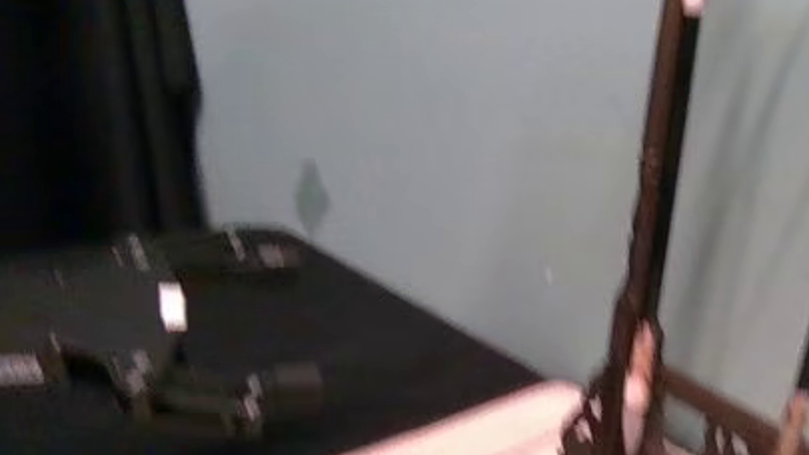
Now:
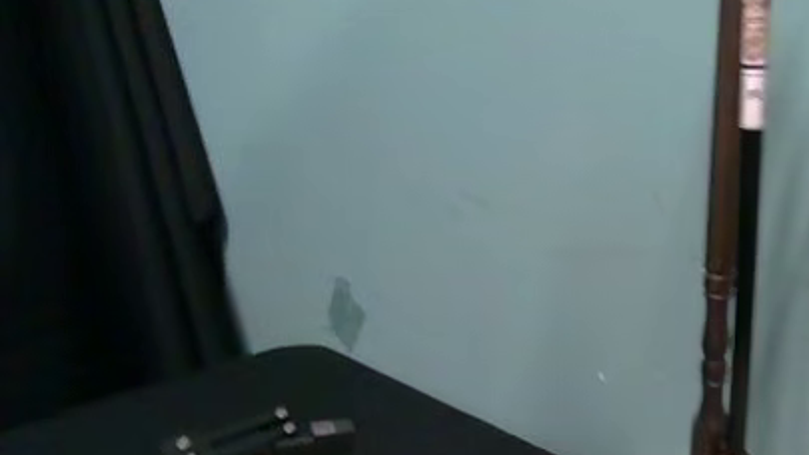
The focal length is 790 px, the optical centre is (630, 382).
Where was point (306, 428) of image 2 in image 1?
[255, 253]
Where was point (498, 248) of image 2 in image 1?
[464, 139]
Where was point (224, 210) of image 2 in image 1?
[201, 83]
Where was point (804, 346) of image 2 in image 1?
[734, 253]
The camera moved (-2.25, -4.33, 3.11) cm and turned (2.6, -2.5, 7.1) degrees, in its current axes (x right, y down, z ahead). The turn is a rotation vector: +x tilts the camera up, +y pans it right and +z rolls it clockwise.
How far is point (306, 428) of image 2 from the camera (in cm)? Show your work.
Same point in image 1: (255, 253)
Lens distortion: small
Corrected for the turn = (255, 253) rotated by (-2.6, 2.5, -7.1) degrees = (288, 336)
Disparity in y = 336 - 428 = -92 px
Pixels from centre = 336 - 382 = -46 px
Depth = (focal length * move down - pixels from centre * move ahead) / disparity = (790 * (-4.33) - (-46) * 3.11) / (-92) = (-3420.7 - (-143.06)) / (-92) = -3277.64 / (-92) = 35.6 cm
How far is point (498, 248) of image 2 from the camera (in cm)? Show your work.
Same point in image 1: (464, 139)
Lens distortion: small
Corrected for the turn = (464, 139) rotated by (-2.6, 2.5, -7.1) degrees = (476, 199)
Disparity in y = 199 - 248 = -49 px
Pixels from centre = 199 - 382 = -183 px
Depth = (focal length * move down - pixels from centre * move ahead) / disparity = (790 * (-4.33) - (-183) * 3.11) / (-49) = (-3420.7 - (-569.13)) / (-49) = -2851.57 / (-49) = 58.2 cm
